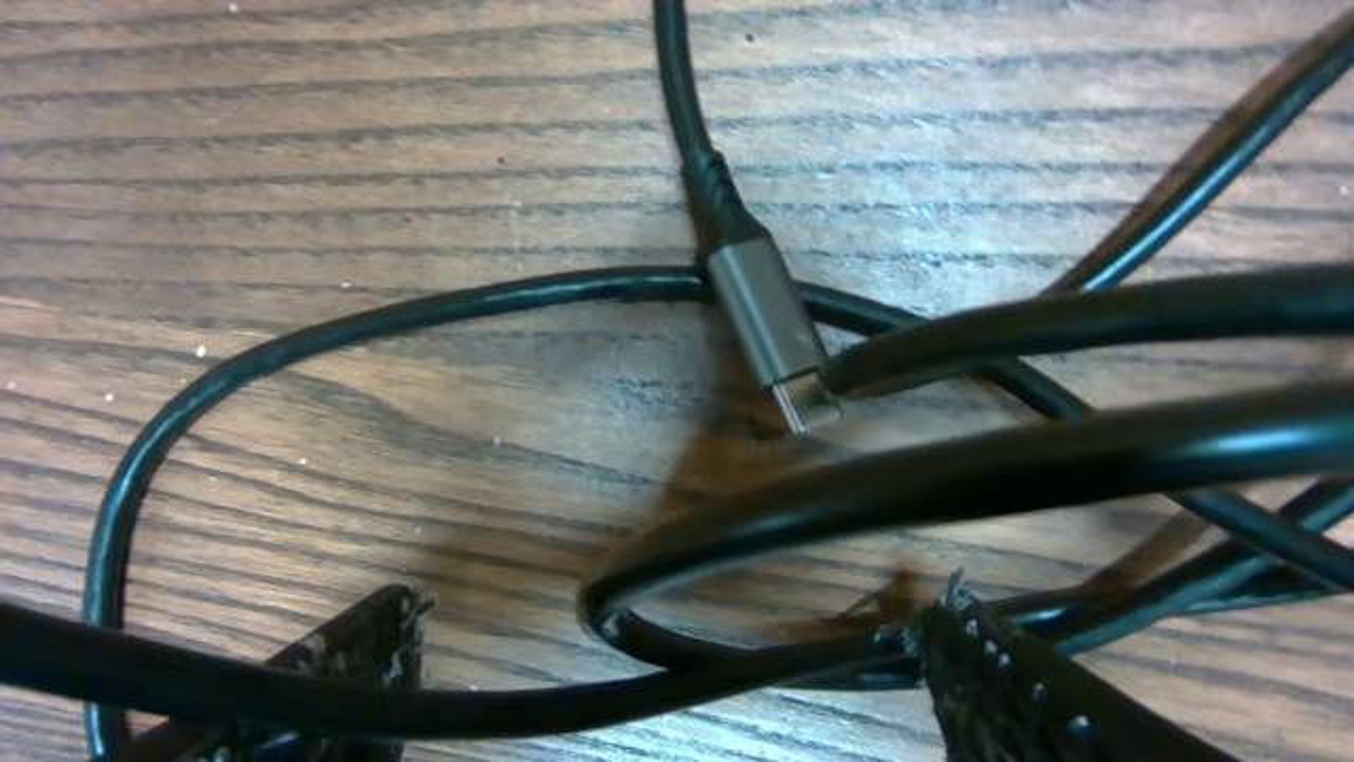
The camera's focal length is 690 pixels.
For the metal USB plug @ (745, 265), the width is 1.1 centimetres.
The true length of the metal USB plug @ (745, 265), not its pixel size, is 2.9 centimetres.
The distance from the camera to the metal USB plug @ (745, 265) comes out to 10.0 centimetres.
